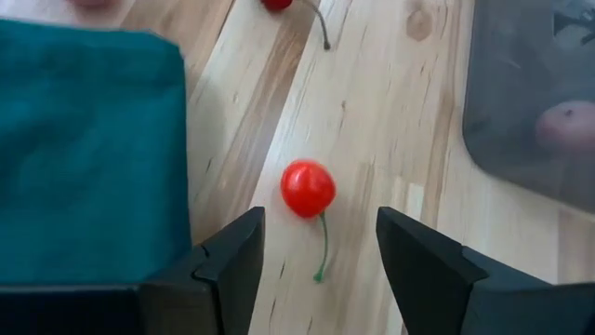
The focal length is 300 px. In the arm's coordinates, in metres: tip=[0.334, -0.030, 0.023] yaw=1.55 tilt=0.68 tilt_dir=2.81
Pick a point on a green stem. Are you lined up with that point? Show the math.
Green stem: pixel (324, 247)
Spot straight below the gripper: (302, 231)
Gap right in the image: about 0.011 m
Gap up in the image: about -0.008 m
Image right, in the arm's axes = (cos(yaw), sin(yaw)) = (cos(1.55), sin(1.55)) = (0.021, 1.000)
Image up, in the arm's axes = (-sin(yaw), cos(yaw)) = (-1.000, 0.021)
Move = gap right * image right + gap up * image up = 0.011 * (0.021, 1.000) + (-0.008) * (-1.000, 0.021) = (0.008, 0.011) m
Target = tip + move = (0.334, -0.030) + (0.008, 0.011) = (0.342, -0.019) m
Distance to move = sqrt(0.008^2 + 0.011^2) = 0.014 m
Lined up (within 0.02 m)? 0.014 < 0.02, so yes
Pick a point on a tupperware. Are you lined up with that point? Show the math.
Tupperware: pixel (530, 85)
Spot straight below the gripper: (302, 231)
Gap right in the image: about 0.160 m
Gap up in the image: about 0.101 m
Image right, in the arm's axes = (cos(yaw), sin(yaw)) = (cos(1.55), sin(1.55)) = (0.021, 1.000)
Image up, in the arm's axes = (-sin(yaw), cos(yaw)) = (-1.000, 0.021)
Move = gap right * image right + gap up * image up = 0.160 * (0.021, 1.000) + 0.101 * (-1.000, 0.021) = (-0.098, 0.162) m
Target = tip + move = (0.334, -0.030) + (-0.098, 0.162) = (0.236, 0.132) m
Distance to move = sqrt((-0.098)^2 + 0.162^2) = 0.189 m
Lined up (within 0.02 m)? 0.189 >= 0.02, so no
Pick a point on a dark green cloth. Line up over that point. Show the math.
Dark green cloth: pixel (85, 150)
Spot straight below the gripper: (302, 231)
Gap right in the image: about -0.092 m
Gap up in the image: about 0.027 m
Image right, in the arm's axes = (cos(yaw), sin(yaw)) = (cos(1.55), sin(1.55)) = (0.021, 1.000)
Image up, in the arm's axes = (-sin(yaw), cos(yaw)) = (-1.000, 0.021)
Move = gap right * image right + gap up * image up = -0.092 * (0.021, 1.000) + 0.027 * (-1.000, 0.021) = (-0.029, -0.091) m
Target = tip + move = (0.334, -0.030) + (-0.029, -0.091) = (0.305, -0.121) m
Distance to move = sqrt((-0.029)^2 + (-0.091)^2) = 0.096 m
Already lined up (within 0.02 m)? 0.096 >= 0.02, so no
